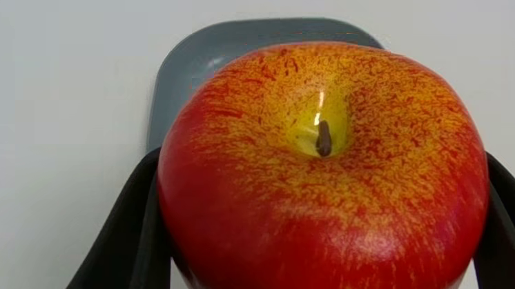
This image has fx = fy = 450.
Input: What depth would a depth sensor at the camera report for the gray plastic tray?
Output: ~27.7 cm
